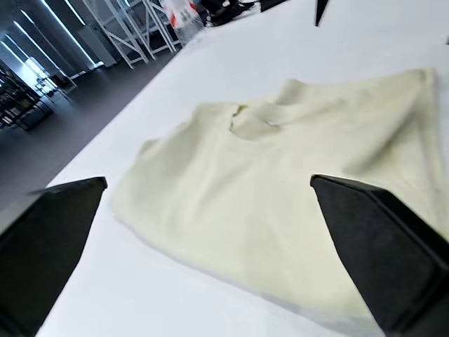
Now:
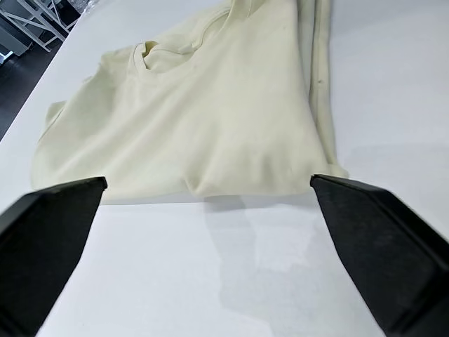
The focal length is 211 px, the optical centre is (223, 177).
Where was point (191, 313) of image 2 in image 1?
out of view
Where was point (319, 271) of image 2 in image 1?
out of view
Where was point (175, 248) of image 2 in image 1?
[257, 278]
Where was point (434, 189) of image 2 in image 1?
out of view
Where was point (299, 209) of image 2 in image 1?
hidden
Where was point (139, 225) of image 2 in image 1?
[220, 244]
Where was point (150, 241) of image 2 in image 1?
[231, 264]
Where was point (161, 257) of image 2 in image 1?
[241, 282]
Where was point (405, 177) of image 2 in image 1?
out of view
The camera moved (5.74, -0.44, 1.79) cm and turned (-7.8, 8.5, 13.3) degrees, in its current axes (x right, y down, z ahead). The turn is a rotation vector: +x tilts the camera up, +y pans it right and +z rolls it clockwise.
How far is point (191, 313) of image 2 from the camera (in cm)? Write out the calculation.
Same point in image 1: out of view, so can't triangulate
Depth ≈ 14.8 cm
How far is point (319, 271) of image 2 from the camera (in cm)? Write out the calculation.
Same point in image 1: out of view, so can't triangulate
Depth ≈ 12.6 cm
